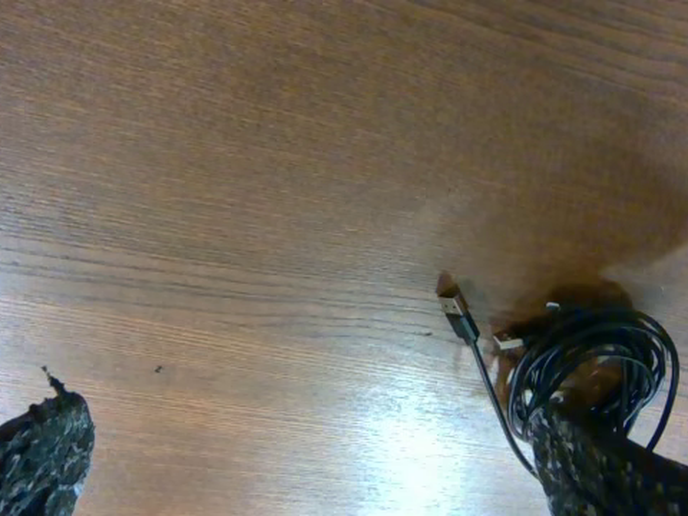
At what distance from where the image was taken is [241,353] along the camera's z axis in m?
0.262

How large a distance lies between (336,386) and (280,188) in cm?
12.7

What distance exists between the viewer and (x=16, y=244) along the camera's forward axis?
0.219 meters

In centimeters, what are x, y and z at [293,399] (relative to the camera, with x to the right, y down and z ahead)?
(-3.1, 8.5, 28.1)

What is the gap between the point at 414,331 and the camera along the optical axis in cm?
27.4

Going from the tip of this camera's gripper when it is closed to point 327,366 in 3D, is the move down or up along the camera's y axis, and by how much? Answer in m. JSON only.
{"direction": "down", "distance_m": 0.030}

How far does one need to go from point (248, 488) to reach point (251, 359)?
104 mm

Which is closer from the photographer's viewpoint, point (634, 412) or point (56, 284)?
point (56, 284)

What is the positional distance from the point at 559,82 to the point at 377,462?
0.823 feet

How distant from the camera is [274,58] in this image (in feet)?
0.670

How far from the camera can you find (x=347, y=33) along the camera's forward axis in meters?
0.205

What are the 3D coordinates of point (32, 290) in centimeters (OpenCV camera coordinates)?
(-16.0, 1.6, 22.9)

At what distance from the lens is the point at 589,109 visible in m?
0.236

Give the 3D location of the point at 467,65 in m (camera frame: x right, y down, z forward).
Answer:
(0.057, -0.090, 0.218)

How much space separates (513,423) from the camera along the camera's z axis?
297mm

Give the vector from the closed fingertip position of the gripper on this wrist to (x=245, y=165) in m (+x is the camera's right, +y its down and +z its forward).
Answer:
(-0.042, -0.078, 0.126)

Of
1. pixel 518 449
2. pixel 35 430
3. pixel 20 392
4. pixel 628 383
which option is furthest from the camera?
pixel 518 449

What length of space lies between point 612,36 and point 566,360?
0.563 ft

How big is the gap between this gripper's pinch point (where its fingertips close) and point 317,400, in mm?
197

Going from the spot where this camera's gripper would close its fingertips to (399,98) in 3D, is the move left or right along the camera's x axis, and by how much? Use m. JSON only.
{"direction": "right", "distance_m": 0.031}

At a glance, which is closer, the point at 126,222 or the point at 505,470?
the point at 126,222

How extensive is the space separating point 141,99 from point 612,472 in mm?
211

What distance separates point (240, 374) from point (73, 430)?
184 millimetres

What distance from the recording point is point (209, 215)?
22.8cm

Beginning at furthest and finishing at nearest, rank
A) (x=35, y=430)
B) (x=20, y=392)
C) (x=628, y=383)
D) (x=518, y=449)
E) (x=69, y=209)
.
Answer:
(x=518, y=449), (x=628, y=383), (x=20, y=392), (x=69, y=209), (x=35, y=430)

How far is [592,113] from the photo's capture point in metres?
0.237

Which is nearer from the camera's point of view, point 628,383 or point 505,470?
point 628,383
